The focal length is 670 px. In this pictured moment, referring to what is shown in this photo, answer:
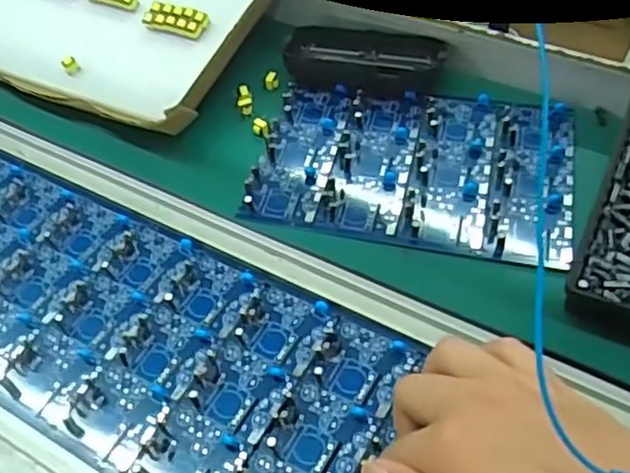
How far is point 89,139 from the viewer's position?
45.7 centimetres

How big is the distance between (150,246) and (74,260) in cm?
4.8

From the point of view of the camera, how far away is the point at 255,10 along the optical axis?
1.546 feet

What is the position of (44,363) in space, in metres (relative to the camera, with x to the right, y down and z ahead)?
(-0.151, 0.071, 0.373)

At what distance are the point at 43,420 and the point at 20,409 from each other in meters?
0.017

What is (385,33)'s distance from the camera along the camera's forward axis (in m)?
0.484

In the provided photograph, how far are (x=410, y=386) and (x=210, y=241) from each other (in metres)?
0.174

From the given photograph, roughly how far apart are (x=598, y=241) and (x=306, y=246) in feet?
0.529

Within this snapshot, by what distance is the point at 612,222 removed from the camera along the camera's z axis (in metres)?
0.361

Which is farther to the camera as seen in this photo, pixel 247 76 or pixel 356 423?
pixel 247 76

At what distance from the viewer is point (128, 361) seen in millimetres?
368

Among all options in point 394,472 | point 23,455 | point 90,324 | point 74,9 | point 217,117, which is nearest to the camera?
point 394,472

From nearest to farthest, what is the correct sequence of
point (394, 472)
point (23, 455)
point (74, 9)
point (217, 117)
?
point (394, 472), point (23, 455), point (217, 117), point (74, 9)

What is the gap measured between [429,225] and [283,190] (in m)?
0.093

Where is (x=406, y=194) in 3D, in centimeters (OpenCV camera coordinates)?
(5.6, -2.6, 40.8)

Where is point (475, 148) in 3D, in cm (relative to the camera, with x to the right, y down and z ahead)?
(10.3, -5.7, 42.9)

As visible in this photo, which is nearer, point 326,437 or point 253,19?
point 326,437

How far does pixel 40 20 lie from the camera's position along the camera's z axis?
0.510m

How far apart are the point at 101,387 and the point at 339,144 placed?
0.209 m

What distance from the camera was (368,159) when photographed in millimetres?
429

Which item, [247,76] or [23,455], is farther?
[247,76]

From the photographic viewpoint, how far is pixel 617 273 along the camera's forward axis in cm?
34.0

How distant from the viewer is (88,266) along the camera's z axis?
41.1 centimetres
